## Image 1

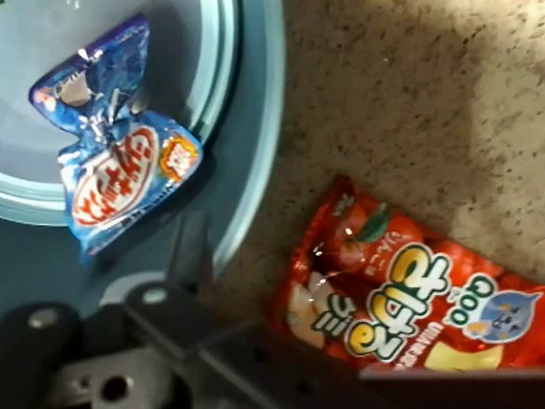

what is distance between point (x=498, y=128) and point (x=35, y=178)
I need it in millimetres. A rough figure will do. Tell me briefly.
distance from point (x=498, y=128) to point (x=35, y=178) is roughly 247 mm
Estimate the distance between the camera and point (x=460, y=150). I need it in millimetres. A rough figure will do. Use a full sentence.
The distance from the camera to point (x=460, y=150) comes out to 321 mm.
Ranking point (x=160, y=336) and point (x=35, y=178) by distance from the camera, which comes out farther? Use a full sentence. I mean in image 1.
Depth comparison of point (x=160, y=336) and point (x=35, y=178): the farther is point (x=35, y=178).
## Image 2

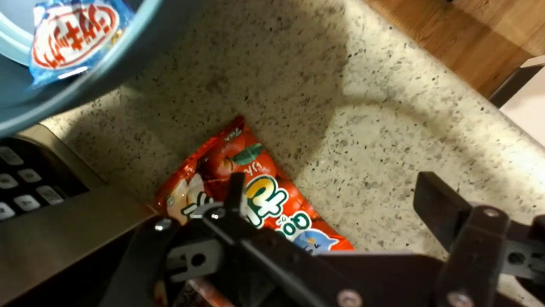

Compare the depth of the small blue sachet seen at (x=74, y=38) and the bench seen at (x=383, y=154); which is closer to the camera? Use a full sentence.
Of the small blue sachet seen at (x=74, y=38) and the bench seen at (x=383, y=154), the lower depth value goes to the small blue sachet.
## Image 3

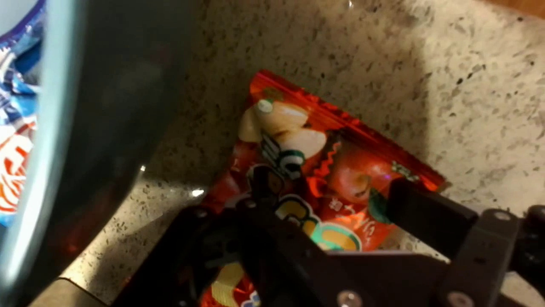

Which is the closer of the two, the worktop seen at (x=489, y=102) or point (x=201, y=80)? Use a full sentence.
Between the worktop seen at (x=489, y=102) and point (x=201, y=80), the one more in the foreground is the worktop seen at (x=489, y=102).
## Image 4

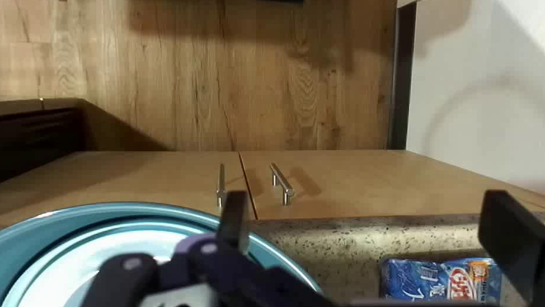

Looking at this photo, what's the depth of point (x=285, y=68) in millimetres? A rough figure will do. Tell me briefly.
Point (x=285, y=68) is at a depth of 1234 mm.
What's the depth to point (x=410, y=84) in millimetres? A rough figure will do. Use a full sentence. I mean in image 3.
Relative to the camera, point (x=410, y=84) sits at a depth of 145 mm.
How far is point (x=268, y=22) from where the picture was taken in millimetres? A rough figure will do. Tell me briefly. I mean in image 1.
Point (x=268, y=22) is at a depth of 197 mm.
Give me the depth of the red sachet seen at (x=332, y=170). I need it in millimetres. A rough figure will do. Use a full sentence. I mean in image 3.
The depth of the red sachet seen at (x=332, y=170) is 137 mm.
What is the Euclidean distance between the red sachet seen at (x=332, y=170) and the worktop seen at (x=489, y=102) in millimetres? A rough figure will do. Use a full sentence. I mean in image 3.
The real-world distance between the red sachet seen at (x=332, y=170) and the worktop seen at (x=489, y=102) is approximately 76 mm.
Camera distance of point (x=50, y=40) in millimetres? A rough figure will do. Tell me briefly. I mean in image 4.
In camera coordinates, point (x=50, y=40) has a depth of 1144 mm.
